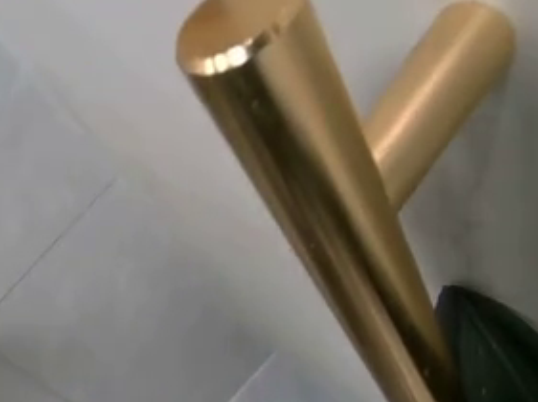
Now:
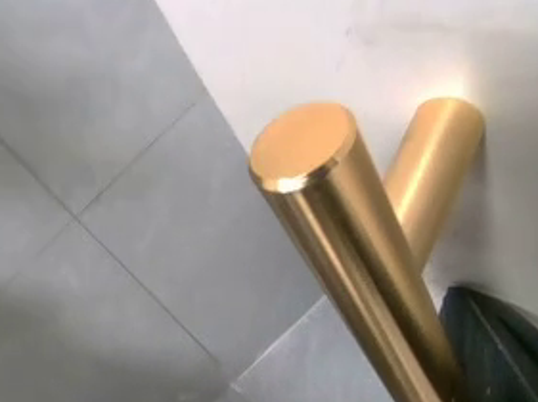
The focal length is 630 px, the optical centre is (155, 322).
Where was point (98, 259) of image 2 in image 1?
[0, 368]
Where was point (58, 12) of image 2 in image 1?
out of view
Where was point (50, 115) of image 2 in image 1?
out of view
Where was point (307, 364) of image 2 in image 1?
out of view
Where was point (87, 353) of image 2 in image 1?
out of view
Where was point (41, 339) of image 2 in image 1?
out of view
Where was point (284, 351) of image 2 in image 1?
out of view
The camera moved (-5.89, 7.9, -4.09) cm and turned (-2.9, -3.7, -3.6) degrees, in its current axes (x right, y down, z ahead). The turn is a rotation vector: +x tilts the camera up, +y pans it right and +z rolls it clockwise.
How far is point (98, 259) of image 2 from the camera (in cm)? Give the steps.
Same point in image 1: (0, 368)
Lens distortion: small
With the camera's turn undone = (0, 368) rotated by (2.9, 3.7, 3.6) degrees = (41, 327)
Shift in y = 327 - 259 = 68 px
Pixels from centre = 327 - 322 = 5 px
Depth = (focal length * move down - pixels from centre * move ahead) / shift = (630 * 7.9 - 5 * (-4.09)) / 68 = (4977 - (-20.45)) / 68 = 4997.45 / 68 = 73.5 cm
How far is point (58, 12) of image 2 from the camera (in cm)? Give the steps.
Same point in image 1: out of view, so can't triangulate
Estimated depth ≈ 56.0 cm
